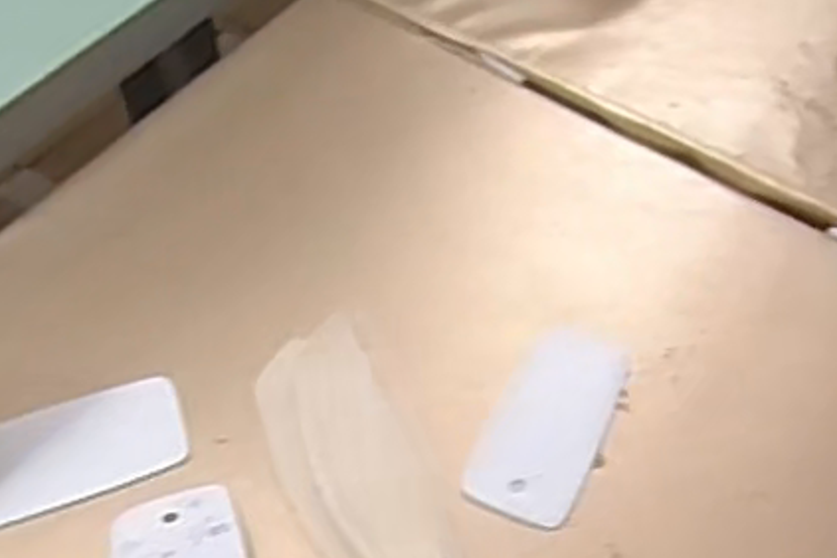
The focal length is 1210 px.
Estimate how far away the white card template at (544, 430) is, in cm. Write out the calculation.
Edge pixels: (594, 337), (503, 517)
Actual span ≈ 9.5 cm
Apparent span = √((594 − 503)² + (517 − 337)²) = 202 px
Depth = focal length × actual span / apparent span = 1210 × 9.5 / 202 = 56.9 cm
